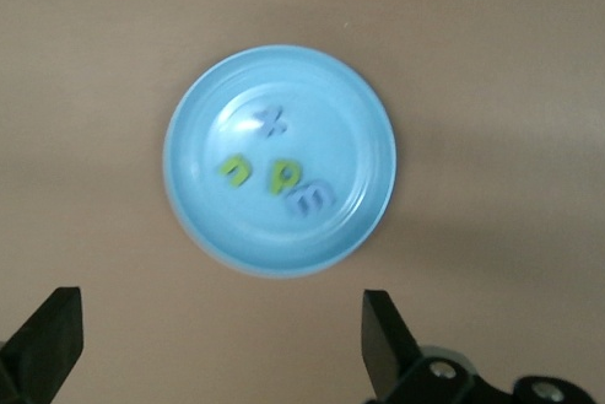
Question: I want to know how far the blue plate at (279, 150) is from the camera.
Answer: 42.8 centimeters

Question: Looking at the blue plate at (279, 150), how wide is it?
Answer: 19.9 centimeters

